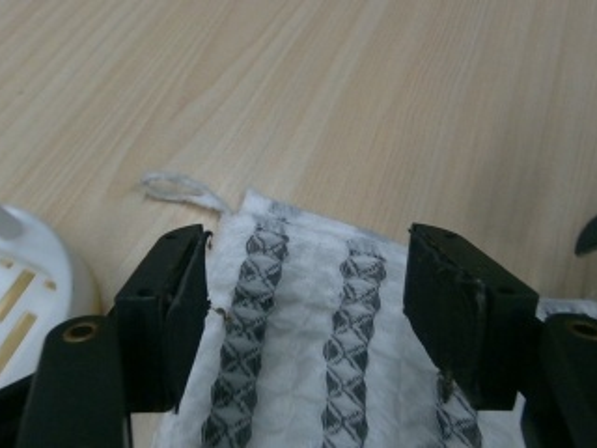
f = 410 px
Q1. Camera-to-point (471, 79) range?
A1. 20.5 cm

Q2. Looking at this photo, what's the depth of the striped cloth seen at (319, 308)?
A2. 14.5 cm

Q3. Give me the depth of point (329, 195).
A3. 16.9 cm

